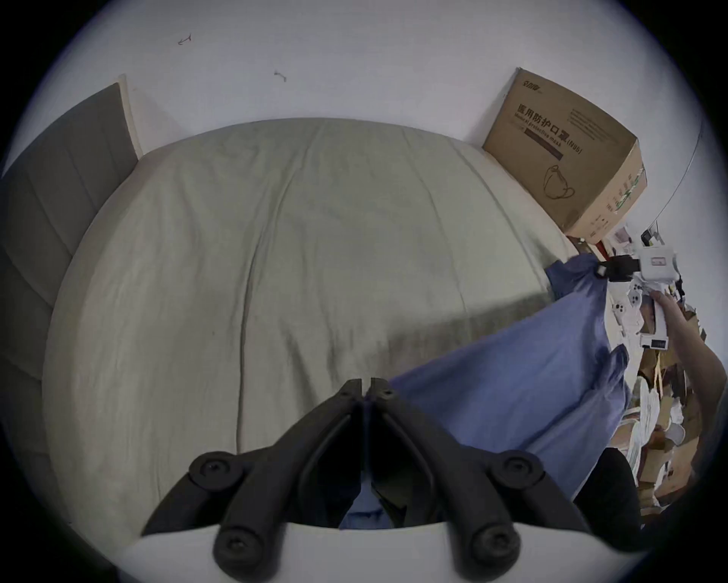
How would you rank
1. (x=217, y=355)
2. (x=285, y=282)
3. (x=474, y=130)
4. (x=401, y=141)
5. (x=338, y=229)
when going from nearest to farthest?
(x=217, y=355) → (x=285, y=282) → (x=338, y=229) → (x=401, y=141) → (x=474, y=130)

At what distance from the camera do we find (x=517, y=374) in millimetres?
175

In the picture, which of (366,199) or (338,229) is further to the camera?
(366,199)

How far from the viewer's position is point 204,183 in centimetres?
31.3

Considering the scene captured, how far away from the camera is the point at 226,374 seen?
175mm

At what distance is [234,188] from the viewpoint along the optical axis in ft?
1.026

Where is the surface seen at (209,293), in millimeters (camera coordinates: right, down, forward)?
(-182, 1, 212)

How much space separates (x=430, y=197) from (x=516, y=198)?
396 mm

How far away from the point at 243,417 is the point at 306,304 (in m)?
0.134

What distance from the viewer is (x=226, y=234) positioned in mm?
258

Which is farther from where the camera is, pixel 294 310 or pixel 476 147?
pixel 476 147

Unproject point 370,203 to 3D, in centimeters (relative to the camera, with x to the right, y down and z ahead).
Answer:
(1.0, -14.8, 33.9)

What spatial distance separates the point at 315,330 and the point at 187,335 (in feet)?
0.485

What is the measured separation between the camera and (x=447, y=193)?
1.366ft

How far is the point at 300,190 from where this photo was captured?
1.084ft

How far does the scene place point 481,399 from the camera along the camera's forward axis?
6.29 inches

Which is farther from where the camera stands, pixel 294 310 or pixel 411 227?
pixel 411 227

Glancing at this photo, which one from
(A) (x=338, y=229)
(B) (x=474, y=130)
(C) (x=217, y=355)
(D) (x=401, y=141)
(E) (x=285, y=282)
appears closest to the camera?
(C) (x=217, y=355)

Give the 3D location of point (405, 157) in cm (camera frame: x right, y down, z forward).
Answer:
(10.6, -34.8, 47.9)

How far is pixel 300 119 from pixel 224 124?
0.920ft

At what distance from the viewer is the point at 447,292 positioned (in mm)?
272

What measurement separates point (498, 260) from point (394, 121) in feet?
2.312

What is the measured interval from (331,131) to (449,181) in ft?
1.188
